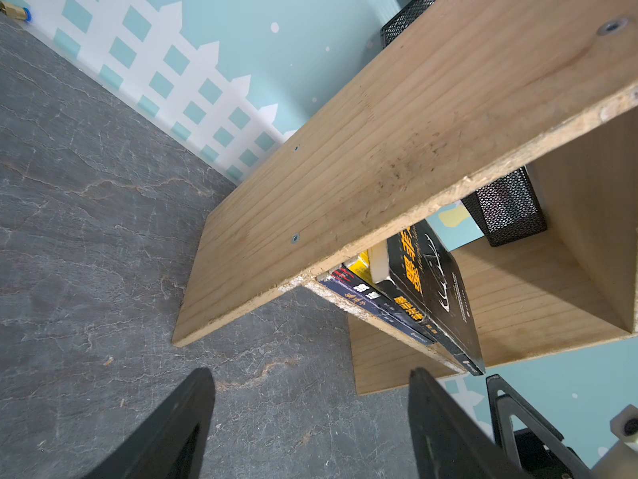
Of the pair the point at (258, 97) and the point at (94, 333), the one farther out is the point at (258, 97).
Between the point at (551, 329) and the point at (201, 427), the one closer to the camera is the point at (201, 427).
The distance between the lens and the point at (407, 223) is 174 millimetres.
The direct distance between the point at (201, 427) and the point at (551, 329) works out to 490 millimetres.
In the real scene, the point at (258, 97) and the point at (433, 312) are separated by 410 millimetres, point to point.
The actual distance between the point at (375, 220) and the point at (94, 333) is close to 294 millimetres.
